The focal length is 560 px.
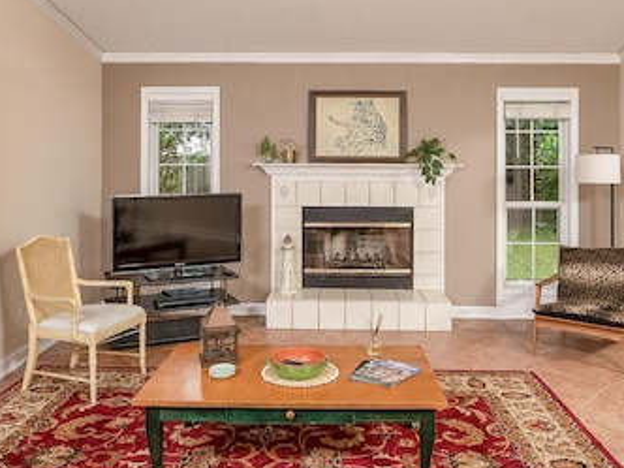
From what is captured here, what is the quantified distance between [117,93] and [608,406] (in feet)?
16.7

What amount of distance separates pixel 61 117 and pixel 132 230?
1126 mm

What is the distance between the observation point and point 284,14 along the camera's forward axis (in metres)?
4.52

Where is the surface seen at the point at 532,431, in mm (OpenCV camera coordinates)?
(1254, 1103, 3192)

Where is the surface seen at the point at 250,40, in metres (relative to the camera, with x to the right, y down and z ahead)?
(-0.56, -1.82, 5.17)

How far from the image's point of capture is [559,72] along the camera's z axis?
211 inches

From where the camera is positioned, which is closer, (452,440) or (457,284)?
(452,440)

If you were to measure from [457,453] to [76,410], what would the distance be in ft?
7.42

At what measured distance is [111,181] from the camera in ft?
19.2

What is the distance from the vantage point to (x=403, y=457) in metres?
2.93

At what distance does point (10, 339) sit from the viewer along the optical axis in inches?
170

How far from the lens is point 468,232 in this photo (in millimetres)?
5630

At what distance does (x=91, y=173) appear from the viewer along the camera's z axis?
5.60 meters

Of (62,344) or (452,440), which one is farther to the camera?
(62,344)

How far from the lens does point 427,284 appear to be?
5654 millimetres

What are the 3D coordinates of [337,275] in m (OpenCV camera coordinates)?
(0.28, 0.40, 5.74)

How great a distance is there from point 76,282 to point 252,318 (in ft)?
6.76

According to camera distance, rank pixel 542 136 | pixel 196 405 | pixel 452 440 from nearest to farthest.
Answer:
pixel 196 405, pixel 452 440, pixel 542 136

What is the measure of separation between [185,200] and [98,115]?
4.63 ft

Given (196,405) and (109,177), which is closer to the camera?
(196,405)

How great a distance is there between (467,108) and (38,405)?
436 cm

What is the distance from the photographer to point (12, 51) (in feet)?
13.2

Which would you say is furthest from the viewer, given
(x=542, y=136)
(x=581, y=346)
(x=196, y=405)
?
(x=542, y=136)
